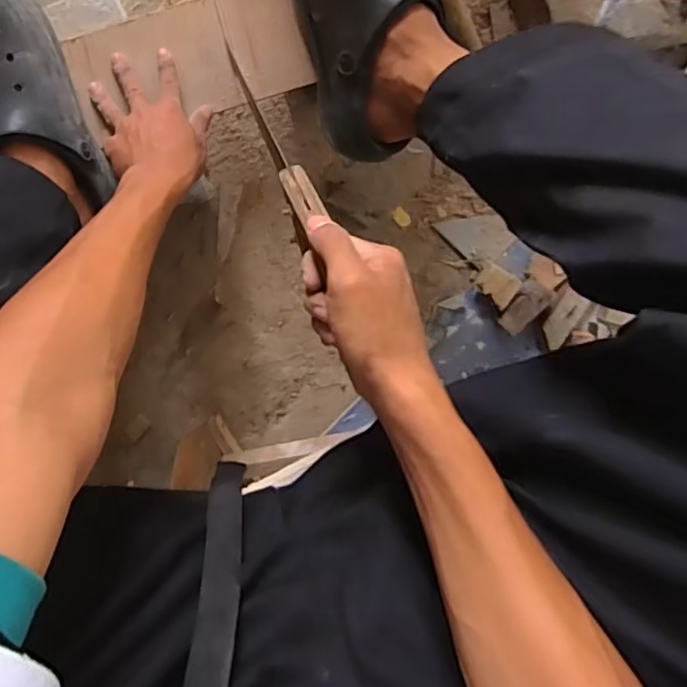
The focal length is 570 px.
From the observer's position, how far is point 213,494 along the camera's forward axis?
43.4cm

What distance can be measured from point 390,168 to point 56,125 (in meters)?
0.40

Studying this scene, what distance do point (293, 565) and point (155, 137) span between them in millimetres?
338

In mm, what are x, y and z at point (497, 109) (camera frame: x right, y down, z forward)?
(108, -173, 420)

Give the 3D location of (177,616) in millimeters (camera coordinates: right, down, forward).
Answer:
(-102, 153, 360)

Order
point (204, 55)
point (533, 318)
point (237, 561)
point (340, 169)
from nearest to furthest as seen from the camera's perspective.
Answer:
point (237, 561) → point (204, 55) → point (340, 169) → point (533, 318)

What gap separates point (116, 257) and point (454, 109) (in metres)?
0.28

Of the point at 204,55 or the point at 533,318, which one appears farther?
the point at 533,318

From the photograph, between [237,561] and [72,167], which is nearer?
[237,561]

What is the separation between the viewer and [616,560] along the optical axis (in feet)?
1.21

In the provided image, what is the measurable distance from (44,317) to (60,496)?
8.6cm

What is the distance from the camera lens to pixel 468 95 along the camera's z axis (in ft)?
1.43

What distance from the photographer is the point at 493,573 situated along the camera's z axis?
13.80 inches

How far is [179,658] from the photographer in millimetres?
346

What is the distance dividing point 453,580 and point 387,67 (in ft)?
1.24

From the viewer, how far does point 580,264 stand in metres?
0.37

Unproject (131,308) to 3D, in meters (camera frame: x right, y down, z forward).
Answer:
(-0.131, -0.023, 0.335)

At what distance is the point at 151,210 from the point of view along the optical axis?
380 mm

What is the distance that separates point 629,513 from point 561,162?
7.81 inches

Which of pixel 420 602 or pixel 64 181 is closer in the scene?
pixel 420 602

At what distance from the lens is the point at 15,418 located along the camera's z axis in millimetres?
242

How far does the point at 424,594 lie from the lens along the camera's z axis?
406 mm

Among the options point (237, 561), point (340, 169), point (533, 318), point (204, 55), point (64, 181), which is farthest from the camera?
point (533, 318)
